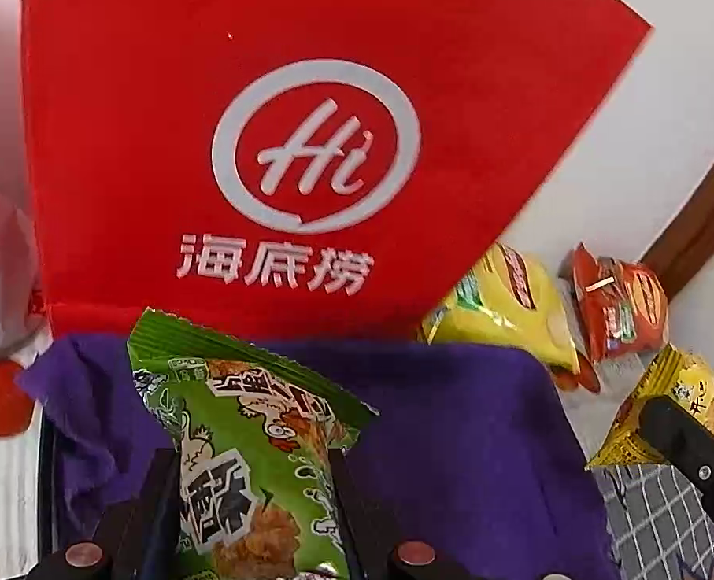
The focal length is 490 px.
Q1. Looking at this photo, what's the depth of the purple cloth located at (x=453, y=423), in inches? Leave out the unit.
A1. 12.7

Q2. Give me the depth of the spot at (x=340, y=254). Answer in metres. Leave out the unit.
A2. 0.235

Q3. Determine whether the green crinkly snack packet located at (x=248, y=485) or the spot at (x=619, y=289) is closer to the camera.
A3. green crinkly snack packet located at (x=248, y=485)

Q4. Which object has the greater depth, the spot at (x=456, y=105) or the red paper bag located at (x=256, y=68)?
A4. spot at (x=456, y=105)

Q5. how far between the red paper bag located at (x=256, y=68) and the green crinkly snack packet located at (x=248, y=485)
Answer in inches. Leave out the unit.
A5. 5.2

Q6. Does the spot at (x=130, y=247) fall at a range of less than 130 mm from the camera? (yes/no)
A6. No

